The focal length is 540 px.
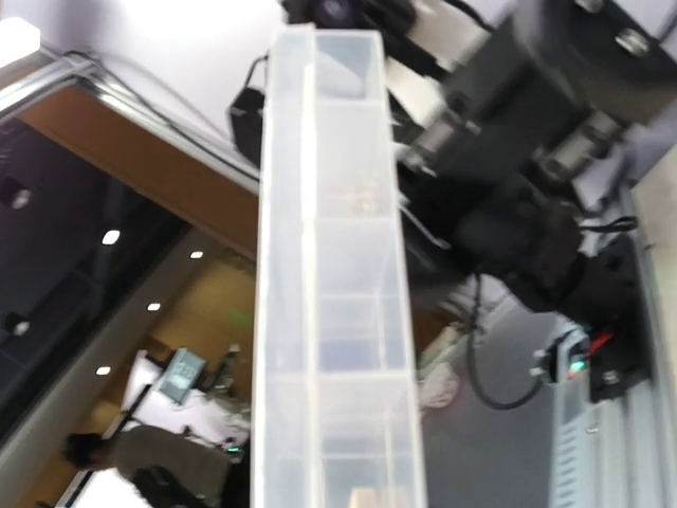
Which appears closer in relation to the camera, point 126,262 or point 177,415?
point 177,415

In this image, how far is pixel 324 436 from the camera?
71 millimetres

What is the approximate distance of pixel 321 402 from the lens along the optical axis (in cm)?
7.3

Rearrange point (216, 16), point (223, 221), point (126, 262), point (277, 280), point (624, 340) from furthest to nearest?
point (126, 262)
point (223, 221)
point (216, 16)
point (624, 340)
point (277, 280)

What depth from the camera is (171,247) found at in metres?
5.973

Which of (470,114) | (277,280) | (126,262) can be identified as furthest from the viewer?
(126,262)

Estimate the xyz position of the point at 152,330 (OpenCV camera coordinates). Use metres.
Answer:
(-1.872, 0.790, 5.416)

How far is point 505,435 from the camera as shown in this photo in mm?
554

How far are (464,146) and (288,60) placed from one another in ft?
0.447

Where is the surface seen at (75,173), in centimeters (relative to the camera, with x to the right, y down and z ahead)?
(-202.6, -64.0, 397.9)

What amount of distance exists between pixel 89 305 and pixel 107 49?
493.1cm

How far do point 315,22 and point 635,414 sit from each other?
37.6 cm

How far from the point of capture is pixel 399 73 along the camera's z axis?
28.6cm

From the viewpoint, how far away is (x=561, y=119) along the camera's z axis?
0.648 ft

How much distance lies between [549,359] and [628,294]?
12.6 centimetres

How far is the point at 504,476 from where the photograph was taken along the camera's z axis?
508 mm

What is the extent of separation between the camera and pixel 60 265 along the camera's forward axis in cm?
441.8

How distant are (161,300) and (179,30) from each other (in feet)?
17.392

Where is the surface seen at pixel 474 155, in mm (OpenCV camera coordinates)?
(59, -42, 220)

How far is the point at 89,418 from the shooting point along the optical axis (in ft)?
16.000

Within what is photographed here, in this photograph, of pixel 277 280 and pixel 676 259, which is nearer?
pixel 277 280

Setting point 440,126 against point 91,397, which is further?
point 91,397

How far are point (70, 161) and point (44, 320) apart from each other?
1.613 metres
